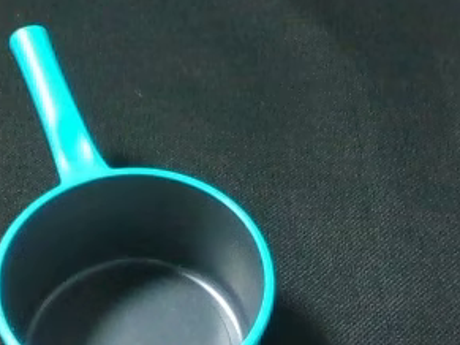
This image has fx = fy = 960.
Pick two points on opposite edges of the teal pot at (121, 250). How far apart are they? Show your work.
Actual size ~ 10.8 cm
Opposite edges: (1, 239), (273, 264)
Size in pixels = sqrt((273 - 1)**2 + (264 - 239)**2) = 273 px
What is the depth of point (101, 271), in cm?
44.4
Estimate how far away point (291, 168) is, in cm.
50.0
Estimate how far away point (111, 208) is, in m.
0.424
